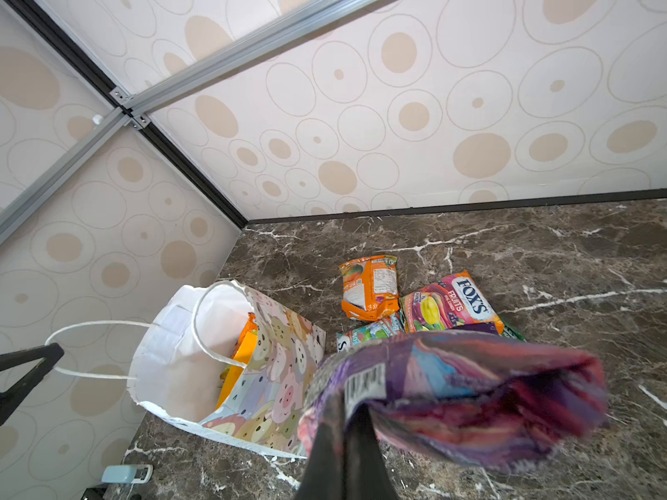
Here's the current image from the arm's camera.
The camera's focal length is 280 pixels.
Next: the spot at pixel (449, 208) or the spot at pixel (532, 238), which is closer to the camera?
the spot at pixel (532, 238)
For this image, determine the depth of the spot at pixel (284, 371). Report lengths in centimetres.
about 38.7 centimetres
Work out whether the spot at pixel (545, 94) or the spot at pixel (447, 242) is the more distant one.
the spot at pixel (447, 242)
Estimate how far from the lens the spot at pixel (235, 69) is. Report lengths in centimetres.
about 56.7 centimetres
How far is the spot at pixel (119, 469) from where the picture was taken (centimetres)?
about 59.7 centimetres
